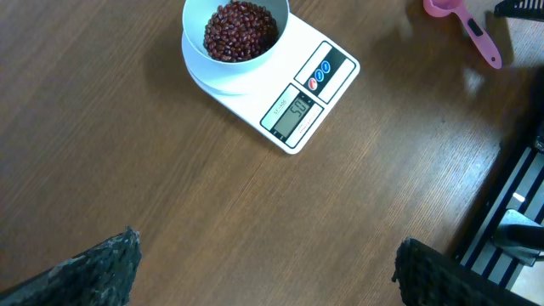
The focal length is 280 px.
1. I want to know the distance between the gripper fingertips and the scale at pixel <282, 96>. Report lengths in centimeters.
Looks like 28.0 cm.
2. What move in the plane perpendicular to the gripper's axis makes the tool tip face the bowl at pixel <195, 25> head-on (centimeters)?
Needs 9.2 cm to the left and 6.5 cm up to point at the bowl at pixel <195, 25>.
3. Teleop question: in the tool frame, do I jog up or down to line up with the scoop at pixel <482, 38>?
In the gripper frame, pointing straight at the scoop at pixel <482, 38> requires the gripper to move up.
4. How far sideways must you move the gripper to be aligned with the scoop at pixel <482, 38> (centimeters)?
Just about 27.1 cm to the right.
